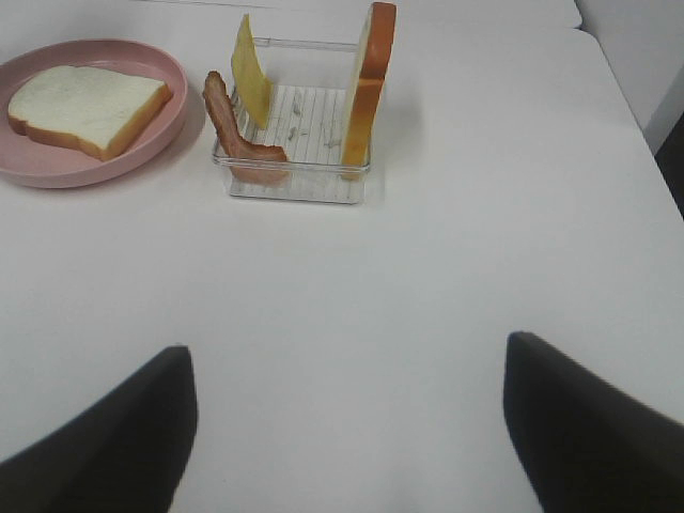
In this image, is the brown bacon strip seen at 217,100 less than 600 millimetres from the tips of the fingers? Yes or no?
yes
